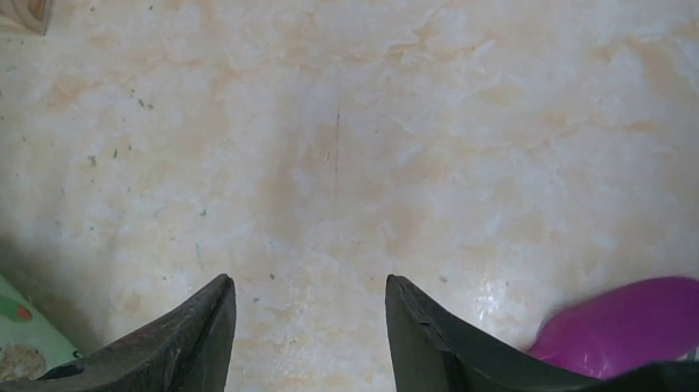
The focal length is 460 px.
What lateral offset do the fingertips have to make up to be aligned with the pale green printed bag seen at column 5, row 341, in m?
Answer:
Left by 0.233m
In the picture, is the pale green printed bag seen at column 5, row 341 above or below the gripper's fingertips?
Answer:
Below
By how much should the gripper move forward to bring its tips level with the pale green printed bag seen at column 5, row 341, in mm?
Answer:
Around 68mm
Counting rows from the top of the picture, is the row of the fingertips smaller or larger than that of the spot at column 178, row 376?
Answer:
Smaller
